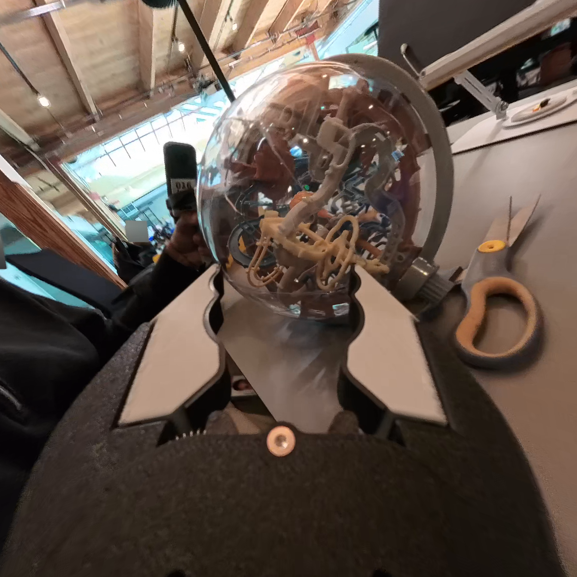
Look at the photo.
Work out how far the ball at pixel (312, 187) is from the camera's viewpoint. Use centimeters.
Approximately 14.2 cm.
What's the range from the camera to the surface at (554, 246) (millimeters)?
The surface at (554, 246) sits about 183 mm away.
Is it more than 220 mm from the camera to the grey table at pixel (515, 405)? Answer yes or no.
no
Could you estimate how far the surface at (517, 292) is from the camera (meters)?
Approximately 0.160 m.
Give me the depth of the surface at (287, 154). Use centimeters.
Roughly 14.3 cm from the viewpoint.
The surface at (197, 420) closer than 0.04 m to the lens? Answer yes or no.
no
